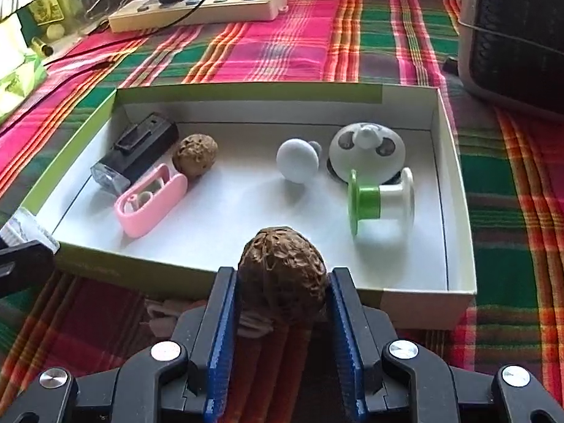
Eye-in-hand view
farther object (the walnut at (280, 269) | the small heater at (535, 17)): The small heater
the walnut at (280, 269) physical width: 3 cm
